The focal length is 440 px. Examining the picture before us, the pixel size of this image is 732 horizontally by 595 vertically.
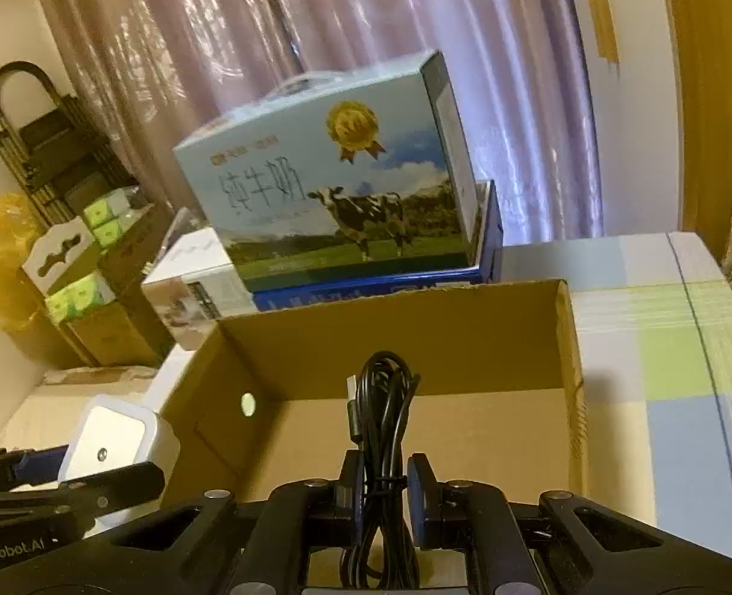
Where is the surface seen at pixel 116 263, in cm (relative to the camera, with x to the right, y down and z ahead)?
(-70.3, -11.5, 113.4)

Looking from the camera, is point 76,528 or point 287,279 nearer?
point 76,528

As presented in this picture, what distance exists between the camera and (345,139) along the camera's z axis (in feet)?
1.274

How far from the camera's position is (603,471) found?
0.314 meters

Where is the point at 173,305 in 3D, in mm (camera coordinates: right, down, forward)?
(-273, 5, 602)

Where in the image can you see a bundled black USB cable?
(382, 414)

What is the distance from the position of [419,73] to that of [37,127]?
187.7 centimetres

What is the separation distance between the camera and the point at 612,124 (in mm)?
896

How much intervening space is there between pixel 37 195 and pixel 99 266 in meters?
0.733

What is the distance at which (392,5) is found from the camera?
1.163 metres

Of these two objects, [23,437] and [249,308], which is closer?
[249,308]

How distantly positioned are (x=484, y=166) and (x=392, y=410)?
139.5 cm

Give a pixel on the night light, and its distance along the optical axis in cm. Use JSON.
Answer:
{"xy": [114, 442], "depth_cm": 18.6}

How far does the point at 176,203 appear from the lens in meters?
1.776

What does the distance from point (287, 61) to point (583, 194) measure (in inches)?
40.64

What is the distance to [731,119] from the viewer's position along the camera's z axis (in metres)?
0.396

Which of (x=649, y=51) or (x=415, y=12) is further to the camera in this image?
(x=415, y=12)

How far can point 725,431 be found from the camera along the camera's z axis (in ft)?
0.947

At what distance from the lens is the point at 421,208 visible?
1.355 feet

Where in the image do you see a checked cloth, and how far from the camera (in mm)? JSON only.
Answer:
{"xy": [687, 373], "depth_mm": 352}
